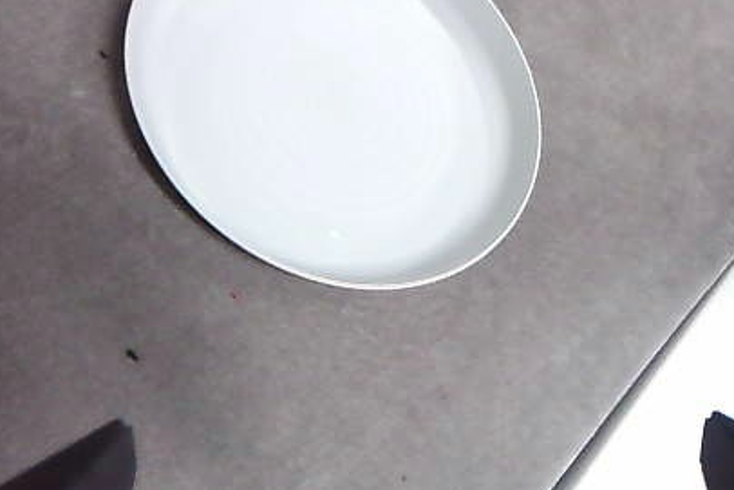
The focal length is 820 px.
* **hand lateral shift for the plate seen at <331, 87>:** Left by 4.0 centimeters.
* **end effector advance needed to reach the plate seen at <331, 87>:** 26.0 centimeters.
